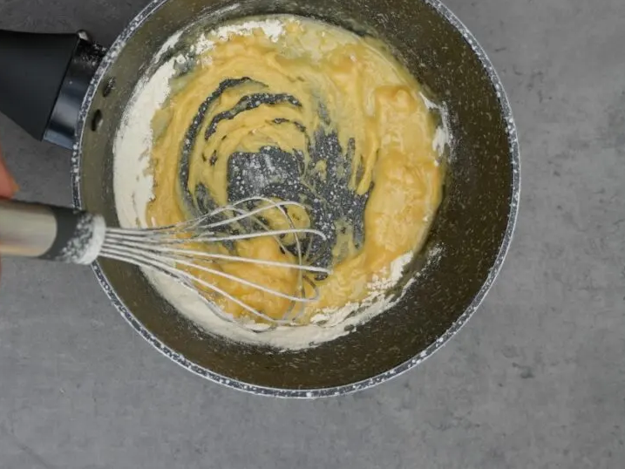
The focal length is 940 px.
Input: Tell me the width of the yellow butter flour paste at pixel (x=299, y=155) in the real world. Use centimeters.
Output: 15 cm.
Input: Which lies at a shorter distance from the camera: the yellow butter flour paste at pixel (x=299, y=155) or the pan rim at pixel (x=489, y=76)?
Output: The pan rim.
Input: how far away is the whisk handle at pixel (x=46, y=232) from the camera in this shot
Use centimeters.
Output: 33 cm.
